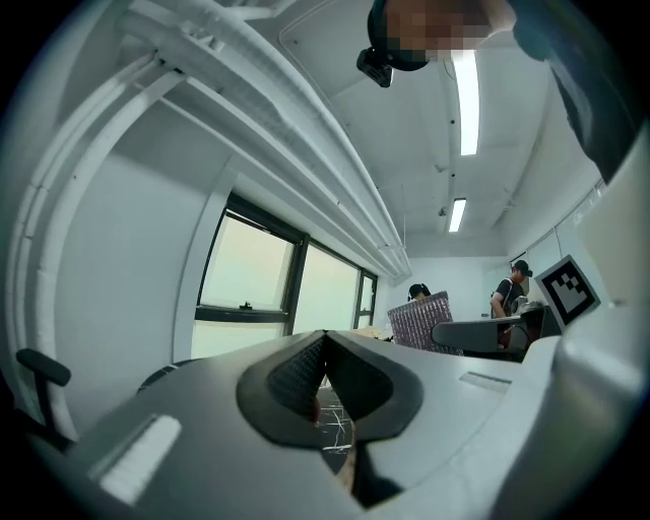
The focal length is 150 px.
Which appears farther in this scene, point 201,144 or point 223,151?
point 223,151

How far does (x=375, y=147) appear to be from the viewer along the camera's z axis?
6.346ft

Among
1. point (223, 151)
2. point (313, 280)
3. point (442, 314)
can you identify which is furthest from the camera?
point (313, 280)

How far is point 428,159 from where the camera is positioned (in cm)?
187.4

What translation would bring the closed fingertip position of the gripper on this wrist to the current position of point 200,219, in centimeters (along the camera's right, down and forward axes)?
(-63.2, -23.7, 52.6)

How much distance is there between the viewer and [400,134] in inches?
63.88

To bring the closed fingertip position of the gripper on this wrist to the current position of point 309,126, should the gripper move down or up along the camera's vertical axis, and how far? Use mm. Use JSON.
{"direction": "up", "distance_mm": 773}

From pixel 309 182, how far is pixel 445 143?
6.840 ft

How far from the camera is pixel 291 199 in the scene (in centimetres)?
115.4

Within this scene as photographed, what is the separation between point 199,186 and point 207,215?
0.17 meters

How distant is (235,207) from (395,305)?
4.07 metres

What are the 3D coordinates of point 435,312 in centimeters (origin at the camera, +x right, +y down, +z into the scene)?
(13.5, 6.9, 15.6)

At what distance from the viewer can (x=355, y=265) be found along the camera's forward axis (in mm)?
2783

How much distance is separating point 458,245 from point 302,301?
4539 mm

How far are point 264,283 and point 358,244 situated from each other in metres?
1.38

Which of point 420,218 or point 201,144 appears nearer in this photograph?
point 201,144

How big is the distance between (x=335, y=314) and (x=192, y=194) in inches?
86.97

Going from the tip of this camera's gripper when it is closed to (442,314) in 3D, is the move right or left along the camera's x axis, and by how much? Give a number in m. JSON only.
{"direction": "right", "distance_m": 0.133}

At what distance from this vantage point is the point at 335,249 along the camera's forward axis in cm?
208.9

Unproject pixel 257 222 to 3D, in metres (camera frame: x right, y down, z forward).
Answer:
(-0.563, -0.281, 1.207)

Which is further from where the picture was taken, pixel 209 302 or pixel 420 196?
pixel 420 196

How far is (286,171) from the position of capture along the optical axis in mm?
1083

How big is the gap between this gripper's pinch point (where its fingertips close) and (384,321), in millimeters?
3817

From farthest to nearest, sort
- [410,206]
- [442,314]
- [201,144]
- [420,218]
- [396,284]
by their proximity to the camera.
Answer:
[396,284] > [420,218] > [410,206] > [201,144] > [442,314]

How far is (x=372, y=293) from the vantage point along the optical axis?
3490mm

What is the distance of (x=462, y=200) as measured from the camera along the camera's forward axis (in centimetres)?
191.5

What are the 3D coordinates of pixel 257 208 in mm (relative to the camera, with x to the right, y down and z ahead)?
(-570, -406, 1207)
